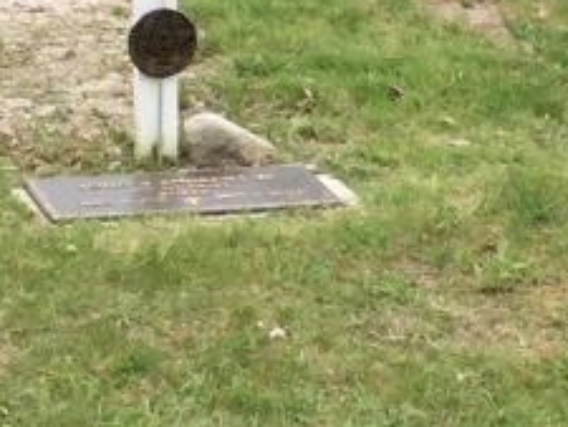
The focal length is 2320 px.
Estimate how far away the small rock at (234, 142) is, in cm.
610.9
